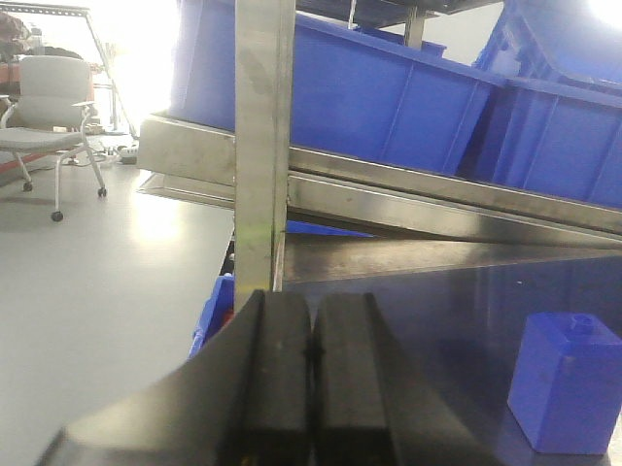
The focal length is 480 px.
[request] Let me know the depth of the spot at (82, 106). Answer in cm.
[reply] 253 centimetres
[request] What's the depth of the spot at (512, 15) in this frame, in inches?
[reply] 30 inches
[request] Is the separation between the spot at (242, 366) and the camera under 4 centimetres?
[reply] nope
